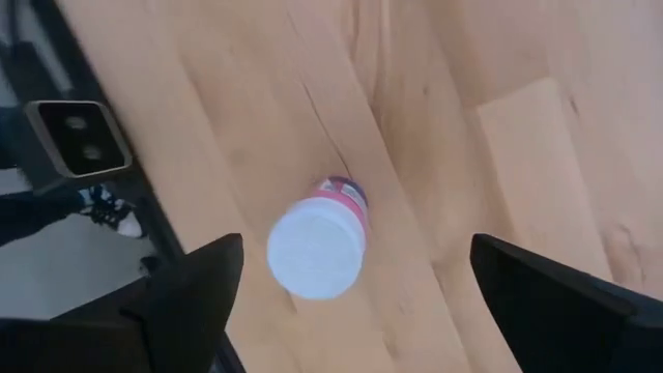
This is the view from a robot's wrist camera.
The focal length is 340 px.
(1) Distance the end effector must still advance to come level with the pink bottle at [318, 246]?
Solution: 1.6 cm
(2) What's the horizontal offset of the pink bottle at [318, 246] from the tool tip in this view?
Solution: Left by 1.4 cm
